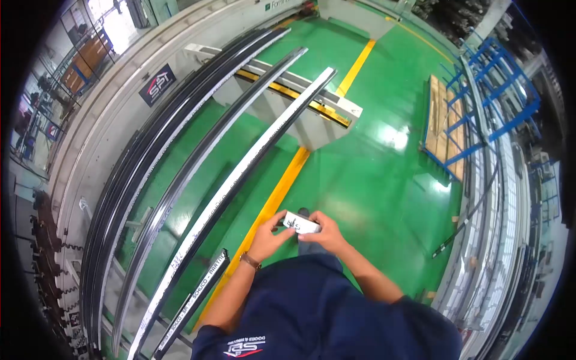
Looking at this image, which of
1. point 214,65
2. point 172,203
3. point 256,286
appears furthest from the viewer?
point 214,65

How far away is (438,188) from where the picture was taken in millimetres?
1789

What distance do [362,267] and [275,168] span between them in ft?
4.261

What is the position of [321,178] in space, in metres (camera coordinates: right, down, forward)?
(0.255, -0.032, 1.651)

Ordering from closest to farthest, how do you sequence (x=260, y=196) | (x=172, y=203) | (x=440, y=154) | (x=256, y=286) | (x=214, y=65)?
(x=256, y=286)
(x=172, y=203)
(x=214, y=65)
(x=260, y=196)
(x=440, y=154)

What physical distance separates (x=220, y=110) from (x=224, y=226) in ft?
3.691

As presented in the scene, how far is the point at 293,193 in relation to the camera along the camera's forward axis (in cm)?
161.8

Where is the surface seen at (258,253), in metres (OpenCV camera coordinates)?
(-0.086, 0.182, 0.438)

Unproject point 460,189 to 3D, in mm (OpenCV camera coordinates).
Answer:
(2274, 108, 1721)

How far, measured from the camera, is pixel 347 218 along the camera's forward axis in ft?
4.755

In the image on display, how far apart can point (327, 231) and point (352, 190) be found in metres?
1.058

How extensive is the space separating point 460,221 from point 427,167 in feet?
3.078

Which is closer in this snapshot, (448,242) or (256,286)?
(256,286)

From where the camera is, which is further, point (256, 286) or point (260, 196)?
point (260, 196)

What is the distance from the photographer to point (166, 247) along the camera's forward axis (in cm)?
143.9

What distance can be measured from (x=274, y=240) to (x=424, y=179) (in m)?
2.084

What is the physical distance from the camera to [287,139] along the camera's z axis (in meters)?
1.673

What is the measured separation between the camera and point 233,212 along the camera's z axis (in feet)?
5.149

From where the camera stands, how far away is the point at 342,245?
0.451m

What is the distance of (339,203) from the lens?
4.889 ft

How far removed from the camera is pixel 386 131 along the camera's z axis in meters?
1.981

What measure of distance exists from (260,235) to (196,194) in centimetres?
154.1
